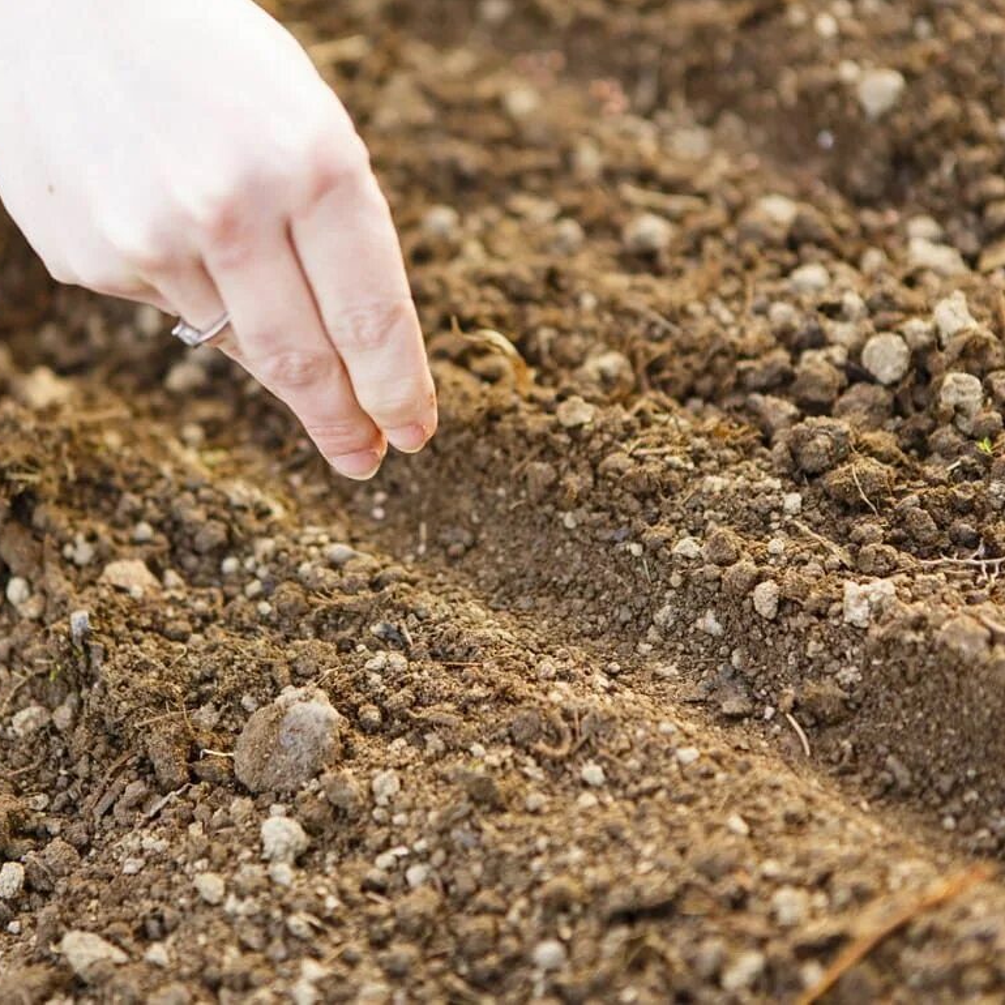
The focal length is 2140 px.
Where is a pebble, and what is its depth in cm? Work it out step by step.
Position in the image: (289, 742)
Endpoints: (239, 779), (333, 708)
Size in the image = √((333 − 239)² + (779 − 708)²) = 118 px
Actual size ≈ 2.4 cm
Depth = focal length × actual size / size in the image = 2140 × 2.4 / 118 = 43.5 cm
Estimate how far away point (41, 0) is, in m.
0.414
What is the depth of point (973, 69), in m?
0.535
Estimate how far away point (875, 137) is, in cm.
54.2
